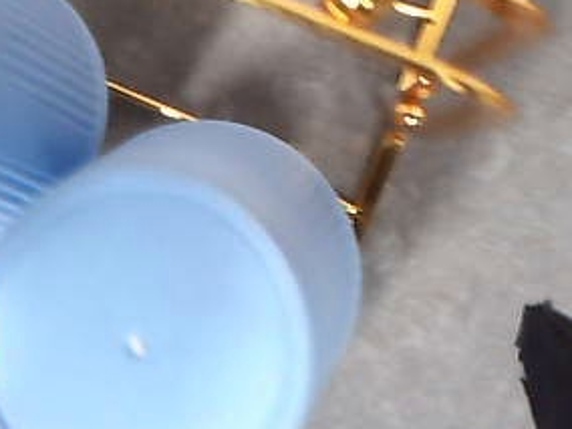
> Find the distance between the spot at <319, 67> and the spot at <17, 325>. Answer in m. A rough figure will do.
0.16 m.
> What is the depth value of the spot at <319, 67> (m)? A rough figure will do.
0.28 m.
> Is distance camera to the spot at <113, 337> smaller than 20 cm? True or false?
True.
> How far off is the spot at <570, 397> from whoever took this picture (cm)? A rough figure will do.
11 cm.
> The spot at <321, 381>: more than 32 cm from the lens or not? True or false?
False.
